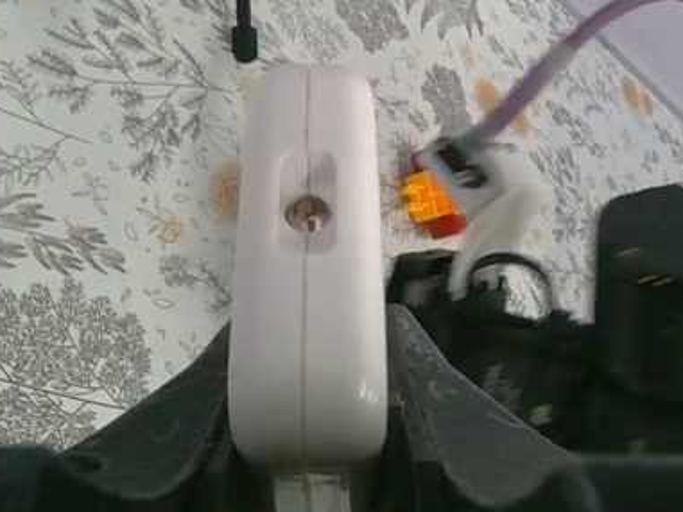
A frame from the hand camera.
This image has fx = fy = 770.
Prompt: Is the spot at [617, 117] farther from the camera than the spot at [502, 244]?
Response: yes

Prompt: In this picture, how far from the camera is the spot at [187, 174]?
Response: roughly 41.1 cm

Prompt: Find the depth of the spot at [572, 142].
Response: roughly 72.5 cm

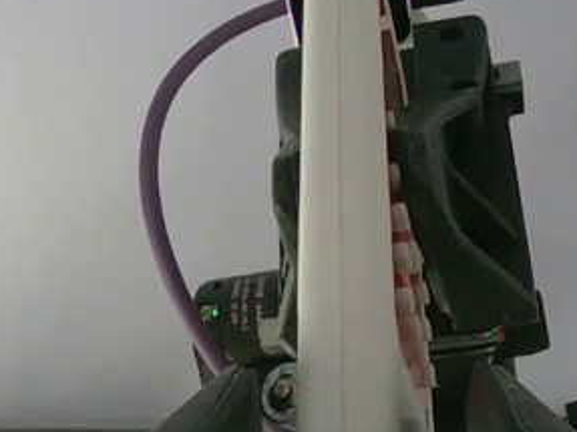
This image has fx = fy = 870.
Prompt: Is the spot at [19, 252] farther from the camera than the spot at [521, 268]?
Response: yes

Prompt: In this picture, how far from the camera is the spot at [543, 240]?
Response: roughly 76.9 cm

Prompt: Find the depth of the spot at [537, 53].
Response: roughly 68.0 cm

